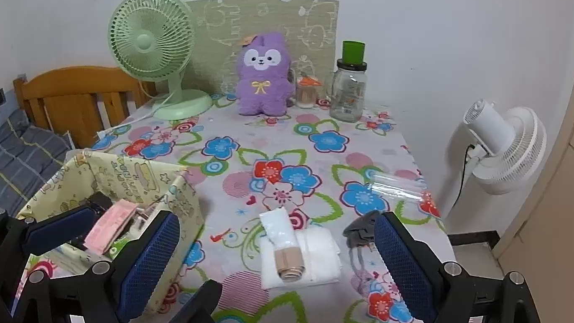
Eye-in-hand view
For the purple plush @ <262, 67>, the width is 121 millimeters.
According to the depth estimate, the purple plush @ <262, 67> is 596 millimeters from the camera.
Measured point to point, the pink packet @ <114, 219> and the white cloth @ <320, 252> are 258 millimeters apart.
